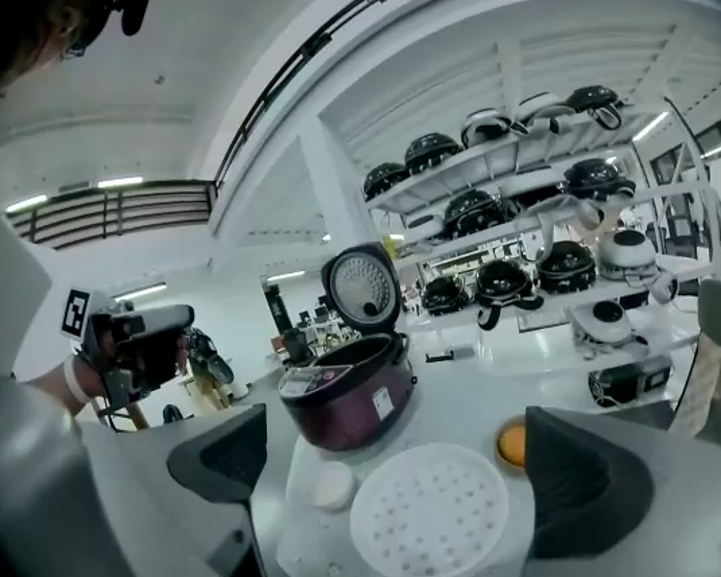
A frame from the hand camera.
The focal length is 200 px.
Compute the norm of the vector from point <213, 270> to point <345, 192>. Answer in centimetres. 386.7 cm.
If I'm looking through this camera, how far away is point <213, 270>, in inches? 150.6 in.
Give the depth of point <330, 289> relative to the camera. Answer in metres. 0.708 m.
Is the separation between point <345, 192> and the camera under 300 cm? Yes.
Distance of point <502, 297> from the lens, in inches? 37.4 in.
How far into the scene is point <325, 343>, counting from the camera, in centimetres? 620.7 cm.
